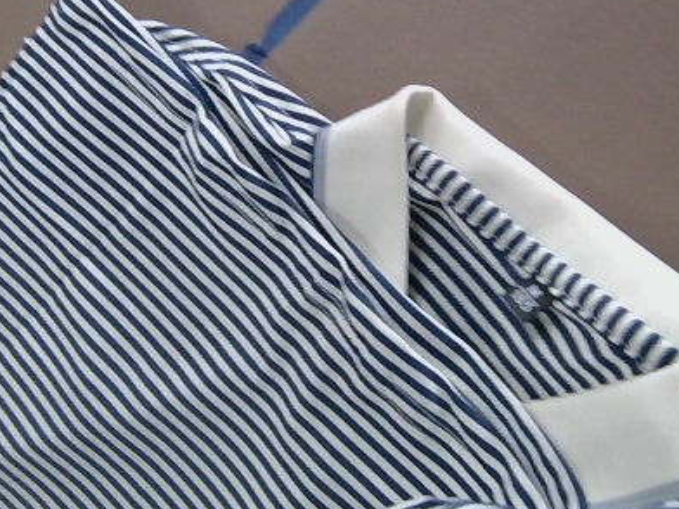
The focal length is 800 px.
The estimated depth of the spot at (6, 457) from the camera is 14in.
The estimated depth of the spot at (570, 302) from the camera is 11in.
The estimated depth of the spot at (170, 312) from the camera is 13in.
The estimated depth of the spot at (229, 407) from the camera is 12in.
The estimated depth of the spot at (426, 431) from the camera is 11in.
